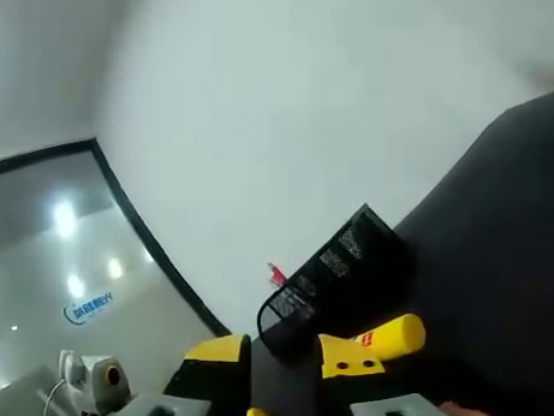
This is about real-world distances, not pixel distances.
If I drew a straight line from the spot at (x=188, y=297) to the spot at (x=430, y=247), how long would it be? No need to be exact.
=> My estimate is 1.06 metres.
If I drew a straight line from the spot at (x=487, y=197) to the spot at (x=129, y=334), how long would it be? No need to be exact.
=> My estimate is 1.16 metres.
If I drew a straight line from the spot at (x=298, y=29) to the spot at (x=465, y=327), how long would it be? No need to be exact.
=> My estimate is 0.74 metres.
